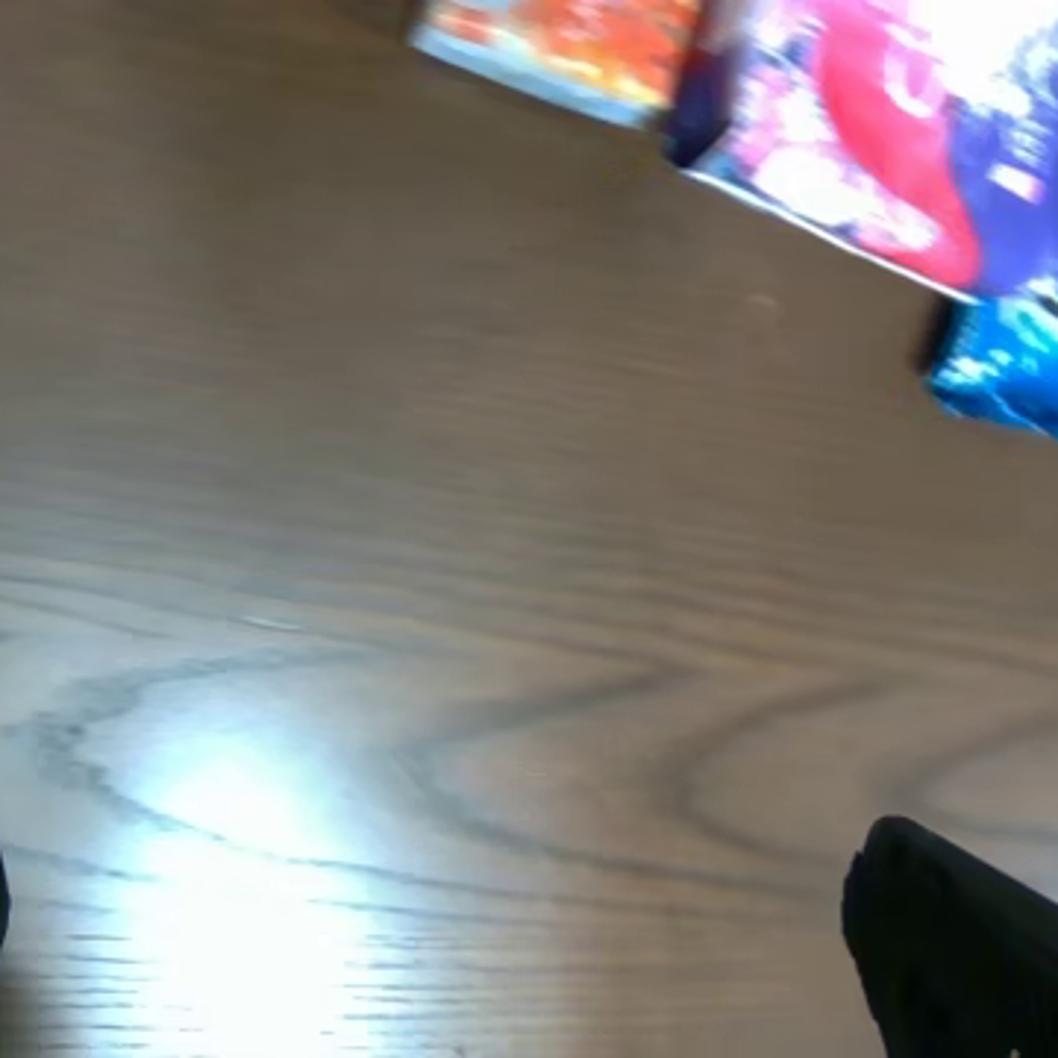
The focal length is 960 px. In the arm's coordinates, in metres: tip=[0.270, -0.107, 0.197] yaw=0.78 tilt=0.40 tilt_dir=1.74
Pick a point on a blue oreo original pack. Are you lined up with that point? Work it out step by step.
Blue oreo original pack: pixel (1033, 339)
Going straight down, the gripper lands at: (259, 552)
Error right in the picture ≈ 0.249 m
Error up in the picture ≈ 0.069 m
Picture right, in the arm's axes = (cos(yaw), sin(yaw)) = (cos(0.78), sin(0.78)) = (0.711, 0.703)
Picture up, in the arm's axes = (-sin(yaw), cos(yaw)) = (-0.703, 0.711)
Move = error right * picture right + error up * picture up = 0.249 * (0.711, 0.703) + 0.069 * (-0.703, 0.711) = (0.129, 0.224) m
Goal = tip + move = (0.270, -0.107) + (0.129, 0.224) = (0.399, 0.117) m
Distance to move = sqrt(0.129^2 + 0.224^2) = 0.258 m
Lined up (within 0.02 m)? 0.258 >= 0.02, so no
